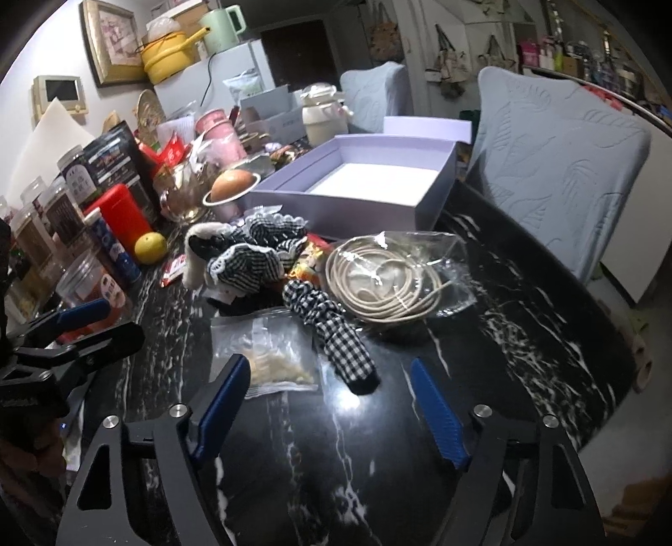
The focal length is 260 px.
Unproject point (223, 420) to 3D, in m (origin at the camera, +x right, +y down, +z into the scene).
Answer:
(-0.039, 0.048, 0.078)

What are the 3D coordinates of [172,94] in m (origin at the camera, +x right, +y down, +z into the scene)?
(-0.684, -0.831, 0.723)

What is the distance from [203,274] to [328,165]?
1.023ft

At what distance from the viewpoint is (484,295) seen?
197 mm

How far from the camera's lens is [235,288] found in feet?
0.690

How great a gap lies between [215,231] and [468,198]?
0.309 meters

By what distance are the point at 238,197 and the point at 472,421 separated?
0.358 metres

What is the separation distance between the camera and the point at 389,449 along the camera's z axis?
0.136 metres

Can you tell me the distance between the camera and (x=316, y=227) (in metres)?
0.293

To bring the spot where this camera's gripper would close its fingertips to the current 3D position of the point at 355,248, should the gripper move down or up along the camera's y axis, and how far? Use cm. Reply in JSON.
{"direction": "up", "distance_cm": 6.7}

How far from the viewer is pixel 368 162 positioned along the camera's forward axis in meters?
0.420

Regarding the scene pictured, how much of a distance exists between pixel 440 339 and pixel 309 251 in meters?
0.135

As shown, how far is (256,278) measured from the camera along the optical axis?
0.739 feet

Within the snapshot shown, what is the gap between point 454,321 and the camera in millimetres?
188

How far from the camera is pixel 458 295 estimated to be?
0.172 meters

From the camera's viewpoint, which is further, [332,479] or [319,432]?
[319,432]

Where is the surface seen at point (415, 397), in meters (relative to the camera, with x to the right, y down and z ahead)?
(0.056, 0.074, 0.156)

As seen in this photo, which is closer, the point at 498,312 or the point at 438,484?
the point at 438,484

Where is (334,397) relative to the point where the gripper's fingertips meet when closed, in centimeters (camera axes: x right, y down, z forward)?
(0.1, 4.1, 4.0)

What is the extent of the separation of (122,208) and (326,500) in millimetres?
482

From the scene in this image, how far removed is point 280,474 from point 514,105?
0.715 meters

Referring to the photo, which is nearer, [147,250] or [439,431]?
[439,431]

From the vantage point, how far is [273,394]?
0.590 ft

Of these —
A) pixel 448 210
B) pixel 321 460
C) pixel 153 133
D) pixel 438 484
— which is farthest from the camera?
pixel 153 133

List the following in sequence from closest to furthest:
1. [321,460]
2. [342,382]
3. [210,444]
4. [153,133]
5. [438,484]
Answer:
[210,444], [438,484], [321,460], [342,382], [153,133]

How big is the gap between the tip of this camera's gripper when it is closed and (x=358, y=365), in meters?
0.038

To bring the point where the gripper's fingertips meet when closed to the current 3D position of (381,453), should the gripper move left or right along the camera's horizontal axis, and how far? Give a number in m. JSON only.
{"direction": "right", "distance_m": 0.030}
